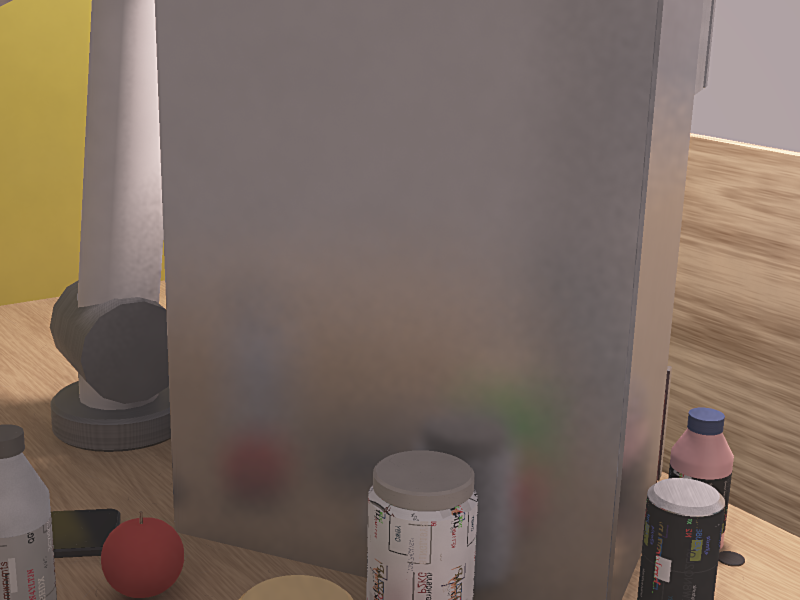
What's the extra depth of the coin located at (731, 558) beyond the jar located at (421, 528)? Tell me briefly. About 17.4 cm further away.
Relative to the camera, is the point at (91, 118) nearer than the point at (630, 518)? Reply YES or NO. NO.
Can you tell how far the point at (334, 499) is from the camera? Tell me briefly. 92.9 cm.
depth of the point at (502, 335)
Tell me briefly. I'd estimate 83.4 cm.
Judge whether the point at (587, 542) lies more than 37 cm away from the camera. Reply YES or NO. YES.
